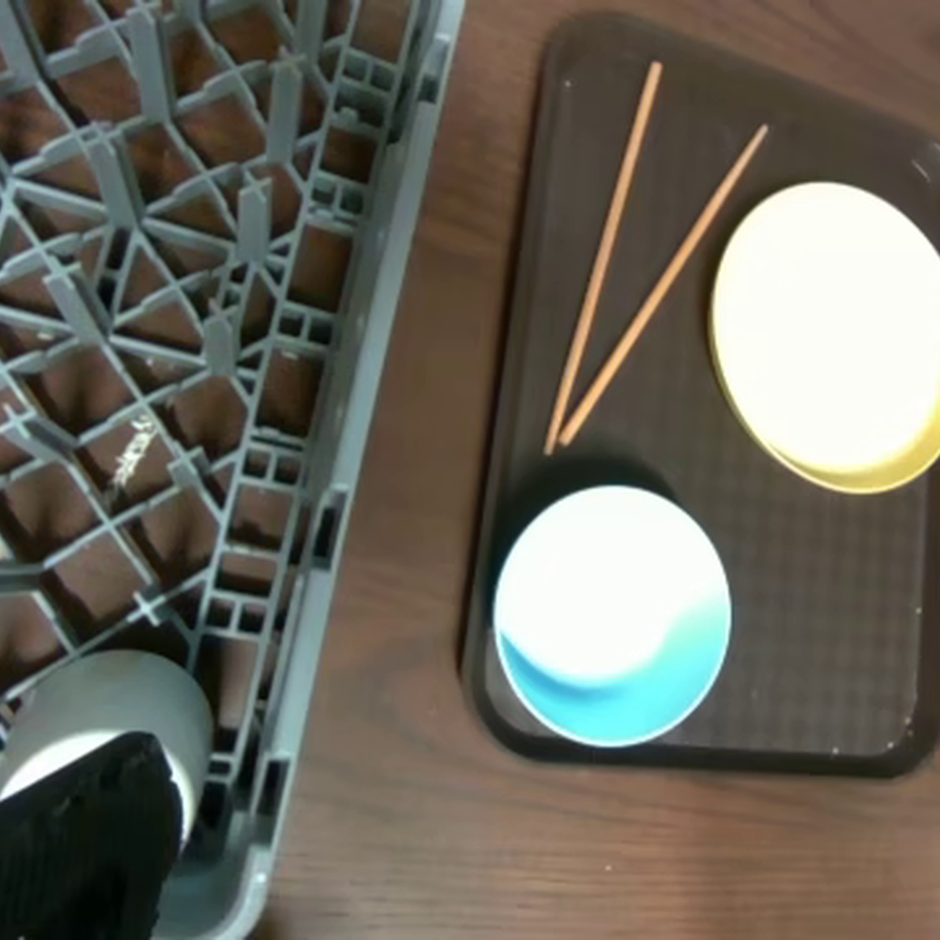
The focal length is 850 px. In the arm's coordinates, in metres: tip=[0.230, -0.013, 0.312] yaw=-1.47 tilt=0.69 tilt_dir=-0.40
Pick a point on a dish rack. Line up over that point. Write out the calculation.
Dish rack: at (74, 197)
Spot straight below the gripper: (325, 644)
Gap right in the picture ~ -0.107 m
Gap up in the picture ~ 0.188 m
Picture right, in the arm's axes = (cos(yaw), sin(yaw)) = (cos(-1.47), sin(-1.47)) = (0.101, -0.995)
Picture up, in the arm's axes = (-sin(yaw), cos(yaw)) = (0.995, 0.101)
Move = gap right * picture right + gap up * picture up = -0.107 * (0.101, -0.995) + 0.188 * (0.995, 0.101) = (0.176, 0.125) m
New position = tip + move = (0.230, -0.013) + (0.176, 0.125) = (0.406, 0.112) m
Length of the move = sqrt(0.176**2 + 0.125**2) = 0.216 m
Lined up already (within 0.02 m)? 0.216 >= 0.02, so no
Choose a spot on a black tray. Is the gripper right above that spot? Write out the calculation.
Black tray: at (829, 701)
Spot straight below the gripper: (325, 644)
Gap right in the picture ~ 0.296 m
Gap up in the picture ~ -0.043 m
Picture right, in the arm's axes = (cos(yaw), sin(yaw)) = (cos(-1.47), sin(-1.47)) = (0.101, -0.995)
Picture up, in the arm's axes = (-sin(yaw), cos(yaw)) = (0.995, 0.101)
Move = gap right * picture right + gap up * picture up = 0.296 * (0.101, -0.995) + (-0.043) * (0.995, 0.101) = (-0.013, -0.299) m
New position = tip + move = (0.230, -0.013) + (-0.013, -0.299) = (0.217, -0.312) m
Length of the move = sqrt((-0.013)**2 + (-0.299)**2) = 0.299 m
Lined up (within 0.02 m)? 0.299 >= 0.02, so no
